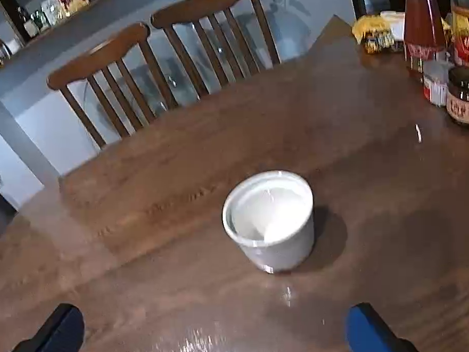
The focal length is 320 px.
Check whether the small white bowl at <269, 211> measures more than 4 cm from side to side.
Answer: Yes.
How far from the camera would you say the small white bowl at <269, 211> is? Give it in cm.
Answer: 31.9 cm.
